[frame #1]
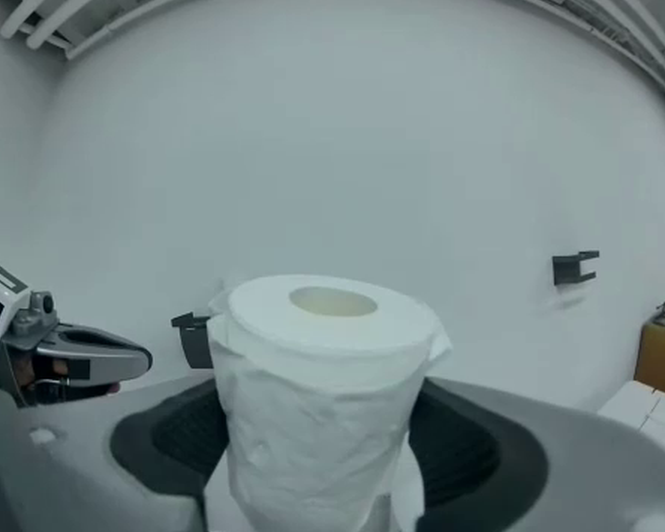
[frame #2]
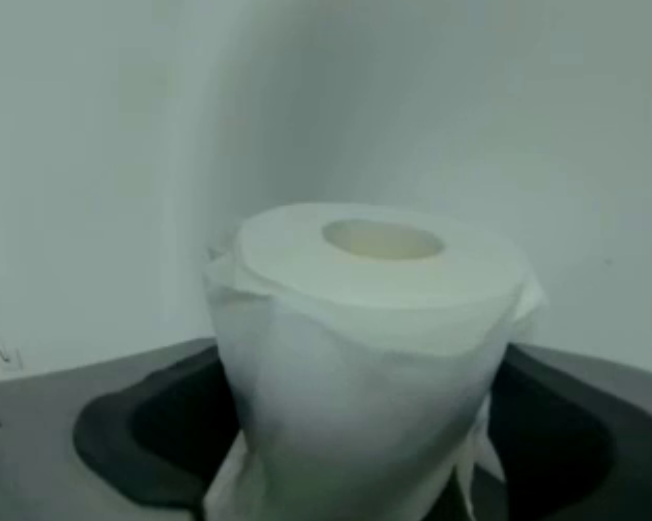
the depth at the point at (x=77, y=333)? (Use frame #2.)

Roughly 77.1 centimeters from the viewpoint.

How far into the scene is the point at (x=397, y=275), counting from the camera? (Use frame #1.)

It's 59.8 centimeters away.

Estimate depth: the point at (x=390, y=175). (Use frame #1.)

That's 60.1 centimeters.

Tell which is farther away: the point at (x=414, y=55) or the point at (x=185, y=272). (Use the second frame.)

The point at (x=185, y=272) is further.

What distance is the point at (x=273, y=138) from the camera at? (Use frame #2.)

Roughly 23.1 centimeters.

